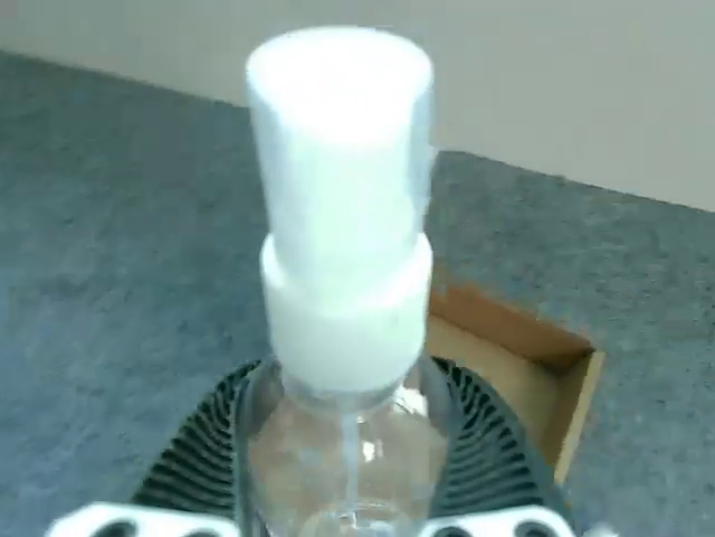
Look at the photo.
Of point (x=501, y=351) and point (x=145, y=62), the shallower in depth is point (x=501, y=351).
Between point (x=588, y=113) and point (x=640, y=30), the distance is 6.2 centimeters.
From where the picture was taken, point (x=588, y=113) is about 35.4 centimeters away.
The estimated depth of point (x=640, y=30) from the camera is 30.3 centimeters.
The estimated depth of point (x=661, y=105) from the camera is 33.3 centimeters.
Relative to the camera, point (x=436, y=235) sits at a depth of 36.9 centimeters.
